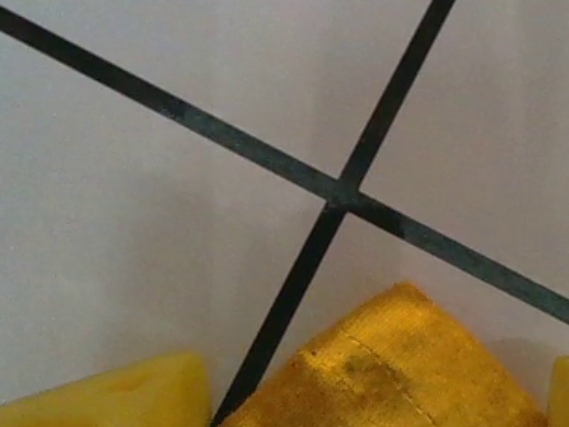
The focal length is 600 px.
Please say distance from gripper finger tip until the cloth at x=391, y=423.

0.8 centimeters

